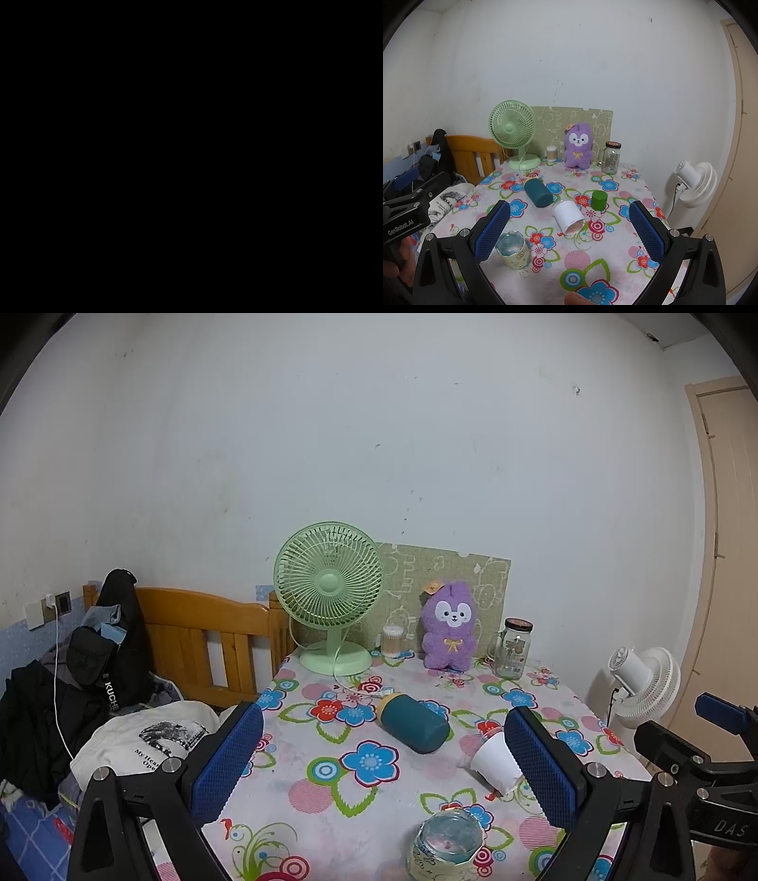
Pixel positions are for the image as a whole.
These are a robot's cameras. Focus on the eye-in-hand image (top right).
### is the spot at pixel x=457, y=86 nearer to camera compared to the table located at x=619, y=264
No

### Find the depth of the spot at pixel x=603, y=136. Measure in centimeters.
74.2cm

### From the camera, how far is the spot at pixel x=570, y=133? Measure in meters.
0.699m

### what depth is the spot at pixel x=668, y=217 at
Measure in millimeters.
873mm

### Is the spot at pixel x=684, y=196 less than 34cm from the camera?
No

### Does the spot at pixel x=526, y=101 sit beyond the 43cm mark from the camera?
Yes

